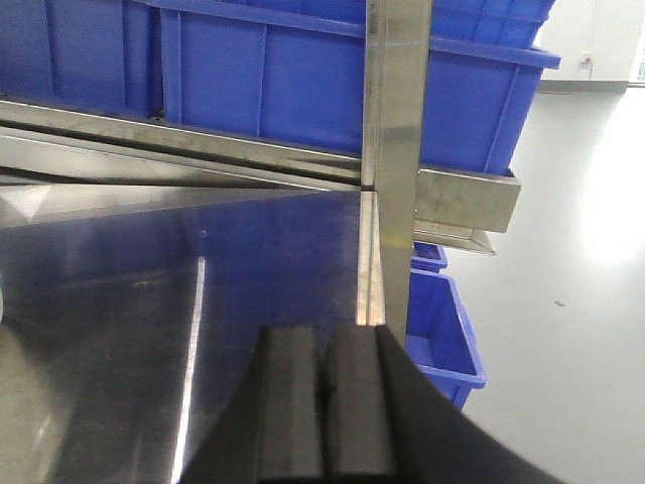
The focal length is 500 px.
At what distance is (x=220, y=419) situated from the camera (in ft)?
0.27

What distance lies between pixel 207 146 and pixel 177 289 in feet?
0.88

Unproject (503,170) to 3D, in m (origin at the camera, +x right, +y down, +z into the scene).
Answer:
(0.225, -0.068, 0.623)

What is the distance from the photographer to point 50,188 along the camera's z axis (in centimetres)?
58.5

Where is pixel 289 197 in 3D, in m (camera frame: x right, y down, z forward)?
(-0.037, -0.033, 0.568)

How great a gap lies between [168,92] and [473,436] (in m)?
0.59

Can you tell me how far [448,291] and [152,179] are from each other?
0.82 m

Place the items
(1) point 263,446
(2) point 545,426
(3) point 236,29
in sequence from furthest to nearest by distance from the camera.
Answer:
(2) point 545,426, (3) point 236,29, (1) point 263,446

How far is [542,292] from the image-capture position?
1879 mm

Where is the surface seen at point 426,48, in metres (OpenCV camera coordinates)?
(0.100, -0.169, 0.479)

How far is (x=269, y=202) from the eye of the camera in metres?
0.55

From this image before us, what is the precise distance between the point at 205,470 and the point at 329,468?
0.02 m

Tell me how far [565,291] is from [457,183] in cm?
150.5

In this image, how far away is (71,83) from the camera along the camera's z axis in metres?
0.61

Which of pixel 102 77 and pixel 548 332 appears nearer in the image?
pixel 102 77

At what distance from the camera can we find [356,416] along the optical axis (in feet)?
0.28

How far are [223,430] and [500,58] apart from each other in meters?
0.56

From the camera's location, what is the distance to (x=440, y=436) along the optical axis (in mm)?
74

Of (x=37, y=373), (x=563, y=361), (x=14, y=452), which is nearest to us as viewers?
(x=14, y=452)

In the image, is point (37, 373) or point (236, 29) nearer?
point (37, 373)

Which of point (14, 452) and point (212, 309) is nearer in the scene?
point (14, 452)

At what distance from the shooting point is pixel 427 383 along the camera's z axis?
0.09 meters

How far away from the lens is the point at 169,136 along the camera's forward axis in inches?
23.86
